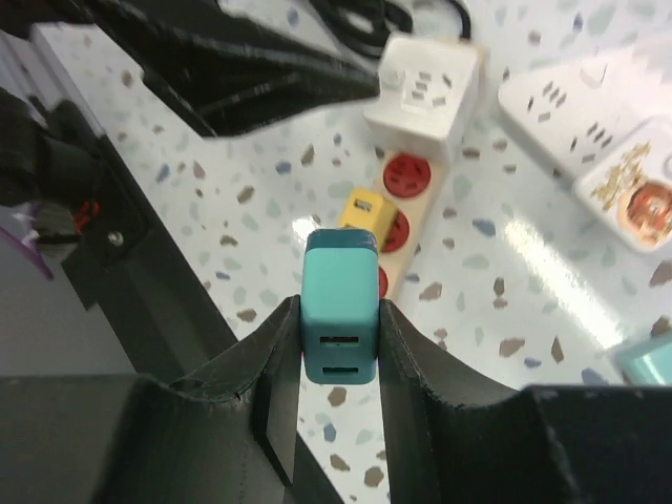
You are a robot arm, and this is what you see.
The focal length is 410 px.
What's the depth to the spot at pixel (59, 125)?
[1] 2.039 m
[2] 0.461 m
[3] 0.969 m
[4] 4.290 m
[2] 0.461 m
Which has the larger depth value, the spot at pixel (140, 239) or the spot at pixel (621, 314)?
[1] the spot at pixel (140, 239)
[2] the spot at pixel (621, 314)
[1] the spot at pixel (140, 239)
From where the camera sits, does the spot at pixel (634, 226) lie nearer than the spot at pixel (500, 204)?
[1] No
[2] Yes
[2] Yes
